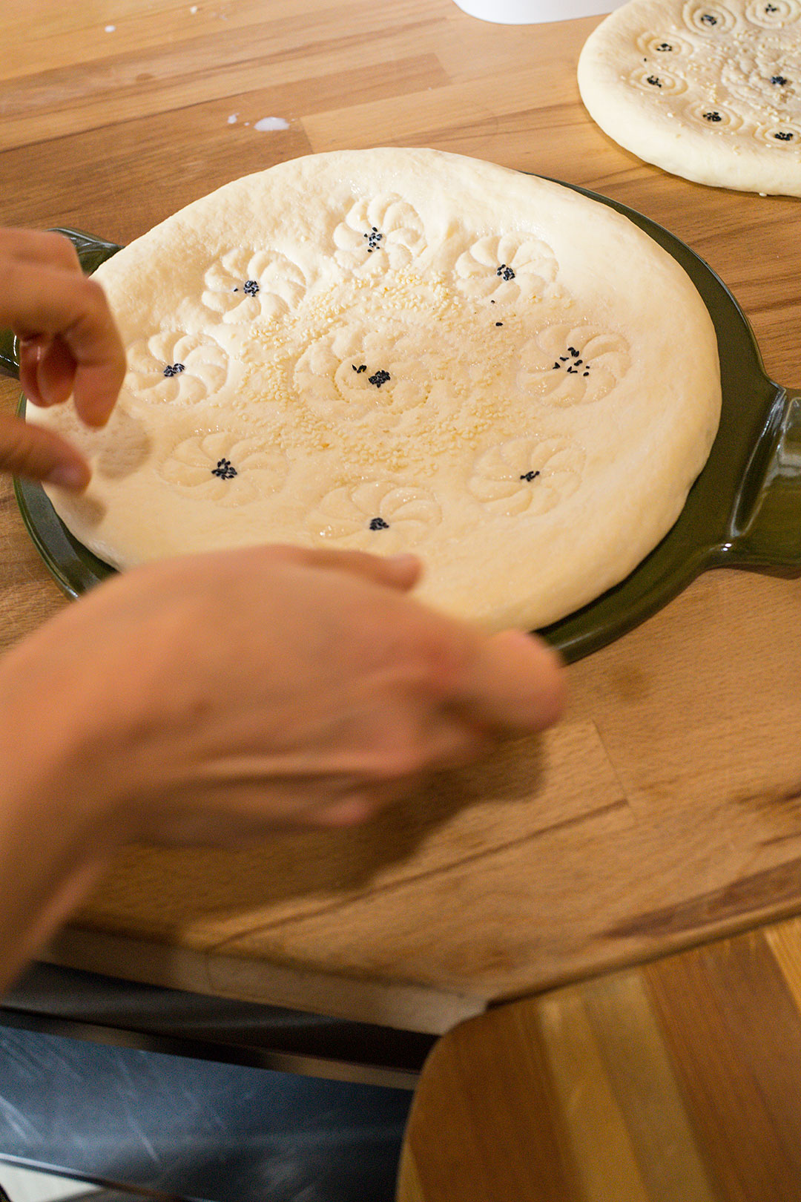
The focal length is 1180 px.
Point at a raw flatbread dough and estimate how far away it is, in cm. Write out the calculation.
Pixel: (403, 380)
Edges: (28, 409), (719, 395)
Apparent span = sqrt((719 - 28)^2 + (409 - 395)^2) = 691 px
True span: about 27.5 cm
Distance from the camera = focal length * true span / apparent span = 1180 * 27.5 / 691 = 47.0 cm
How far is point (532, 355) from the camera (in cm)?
47.3
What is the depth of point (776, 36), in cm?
63.6
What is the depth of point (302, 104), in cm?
65.5
